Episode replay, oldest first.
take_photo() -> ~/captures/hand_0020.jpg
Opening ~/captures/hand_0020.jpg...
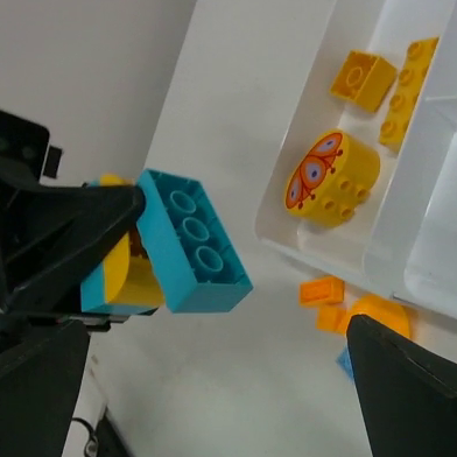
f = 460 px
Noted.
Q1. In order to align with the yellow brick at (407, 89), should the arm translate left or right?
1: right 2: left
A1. 1

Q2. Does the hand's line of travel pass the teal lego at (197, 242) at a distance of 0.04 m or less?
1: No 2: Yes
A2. 2

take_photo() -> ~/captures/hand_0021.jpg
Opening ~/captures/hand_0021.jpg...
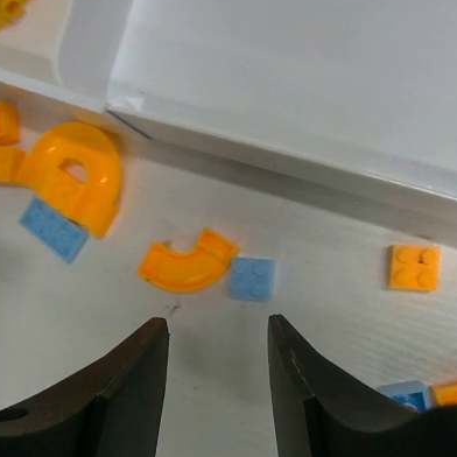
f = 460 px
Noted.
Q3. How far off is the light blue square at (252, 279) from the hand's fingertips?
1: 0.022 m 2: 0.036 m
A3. 2

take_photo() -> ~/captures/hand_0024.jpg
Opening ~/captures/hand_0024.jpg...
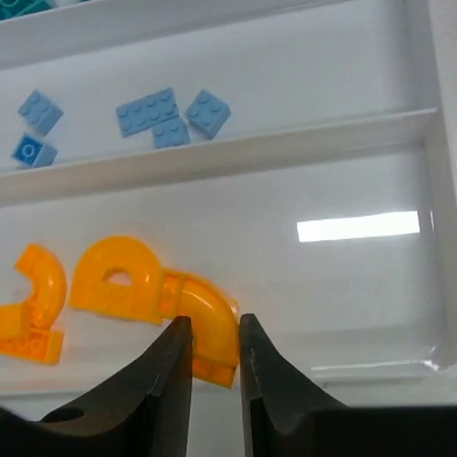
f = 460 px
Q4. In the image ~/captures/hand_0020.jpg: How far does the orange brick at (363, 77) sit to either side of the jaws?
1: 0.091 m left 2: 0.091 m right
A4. 2

